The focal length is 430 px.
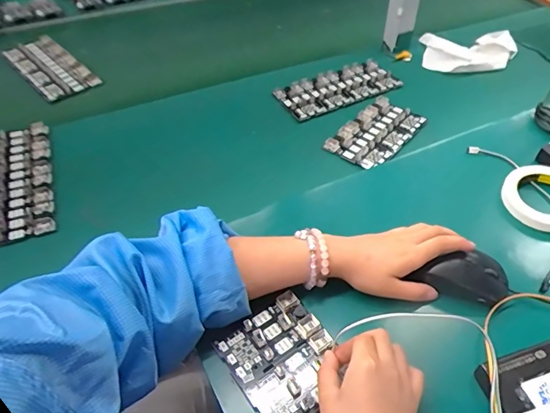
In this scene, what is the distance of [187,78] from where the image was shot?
0.865m

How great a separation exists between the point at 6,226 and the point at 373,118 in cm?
55.3

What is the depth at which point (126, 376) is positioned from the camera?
13.98 inches

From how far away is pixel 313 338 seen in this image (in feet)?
1.400

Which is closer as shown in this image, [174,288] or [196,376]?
[174,288]

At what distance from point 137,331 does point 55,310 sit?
0.061 metres

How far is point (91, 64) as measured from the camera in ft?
2.769

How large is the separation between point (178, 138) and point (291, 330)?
432 mm

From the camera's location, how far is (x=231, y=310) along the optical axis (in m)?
0.420

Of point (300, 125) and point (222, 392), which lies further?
point (300, 125)

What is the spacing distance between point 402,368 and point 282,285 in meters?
0.147

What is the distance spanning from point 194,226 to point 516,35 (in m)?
0.853

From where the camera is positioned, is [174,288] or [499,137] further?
[499,137]

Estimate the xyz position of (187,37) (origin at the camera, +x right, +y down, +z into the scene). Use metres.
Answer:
(-0.168, -0.329, 0.849)

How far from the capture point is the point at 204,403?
26.48 inches

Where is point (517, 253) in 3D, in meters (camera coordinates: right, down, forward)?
(0.377, 0.074, 0.637)

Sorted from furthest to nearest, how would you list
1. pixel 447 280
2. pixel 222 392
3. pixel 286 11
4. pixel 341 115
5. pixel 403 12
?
1. pixel 286 11
2. pixel 403 12
3. pixel 341 115
4. pixel 447 280
5. pixel 222 392

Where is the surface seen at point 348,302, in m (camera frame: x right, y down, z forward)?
(0.080, 0.104, 0.458)

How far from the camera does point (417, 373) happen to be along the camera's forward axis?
0.370m

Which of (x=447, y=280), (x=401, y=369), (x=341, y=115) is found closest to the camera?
(x=401, y=369)

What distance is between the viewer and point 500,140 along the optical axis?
0.637 m

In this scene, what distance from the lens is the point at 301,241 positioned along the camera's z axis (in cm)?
45.3

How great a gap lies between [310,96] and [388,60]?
203 millimetres
